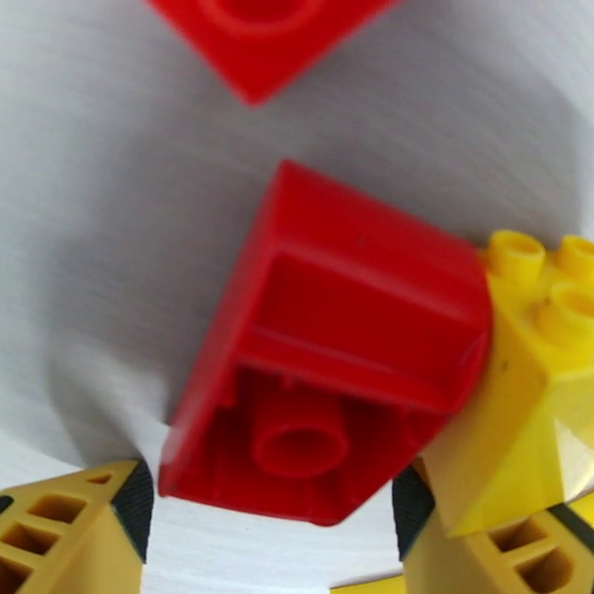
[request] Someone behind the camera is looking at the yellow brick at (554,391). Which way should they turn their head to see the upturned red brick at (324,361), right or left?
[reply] left
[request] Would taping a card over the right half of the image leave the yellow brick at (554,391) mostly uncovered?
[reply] no
